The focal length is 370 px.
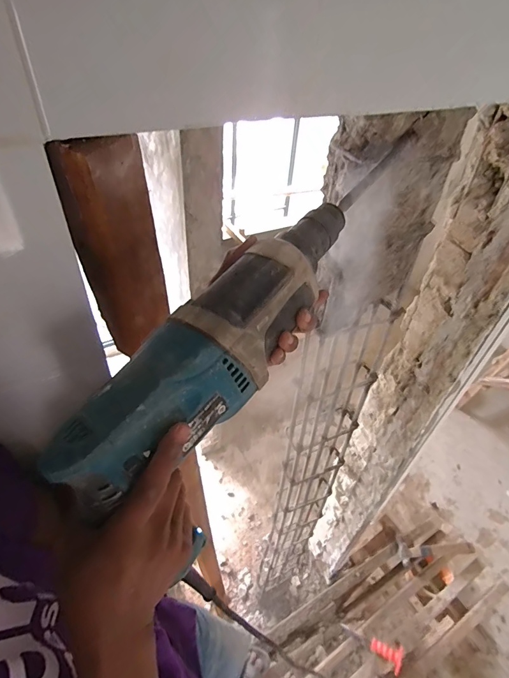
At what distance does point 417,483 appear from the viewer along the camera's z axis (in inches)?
100.02

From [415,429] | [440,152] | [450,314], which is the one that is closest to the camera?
[440,152]

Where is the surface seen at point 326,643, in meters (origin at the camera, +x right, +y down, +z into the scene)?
(0.242, 1.027, 1.251)

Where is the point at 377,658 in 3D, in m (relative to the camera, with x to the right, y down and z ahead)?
(0.400, 1.041, 1.207)

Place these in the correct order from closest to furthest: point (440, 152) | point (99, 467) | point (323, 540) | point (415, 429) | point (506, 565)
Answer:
point (99, 467) → point (440, 152) → point (415, 429) → point (323, 540) → point (506, 565)

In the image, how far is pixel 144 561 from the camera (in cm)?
25.7

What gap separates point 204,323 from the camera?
0.282 meters

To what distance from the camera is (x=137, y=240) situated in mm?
375

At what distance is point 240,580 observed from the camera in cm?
204.4

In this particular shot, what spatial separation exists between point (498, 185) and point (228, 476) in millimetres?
2265

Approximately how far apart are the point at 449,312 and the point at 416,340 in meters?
0.127

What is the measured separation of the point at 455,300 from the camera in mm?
836

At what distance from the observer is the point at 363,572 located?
1.415 metres

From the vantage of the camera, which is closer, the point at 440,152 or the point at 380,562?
the point at 440,152

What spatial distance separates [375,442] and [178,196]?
3.784 feet

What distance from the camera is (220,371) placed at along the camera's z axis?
0.280 metres

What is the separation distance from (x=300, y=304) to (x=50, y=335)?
22.4 cm

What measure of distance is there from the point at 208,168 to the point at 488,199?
92.6 centimetres

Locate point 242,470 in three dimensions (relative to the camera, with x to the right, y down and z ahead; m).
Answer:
(-0.085, 0.899, 2.537)

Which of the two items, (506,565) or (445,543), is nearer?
(445,543)

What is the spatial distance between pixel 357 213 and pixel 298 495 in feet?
3.374

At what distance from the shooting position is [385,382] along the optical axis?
1128mm

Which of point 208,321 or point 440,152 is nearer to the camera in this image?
point 208,321
